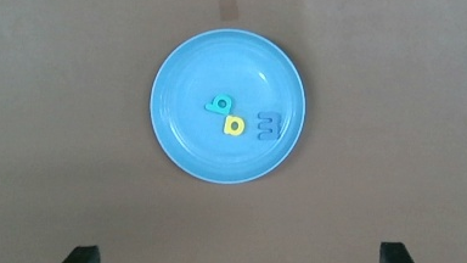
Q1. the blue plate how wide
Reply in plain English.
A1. Something like 19.7 centimetres.

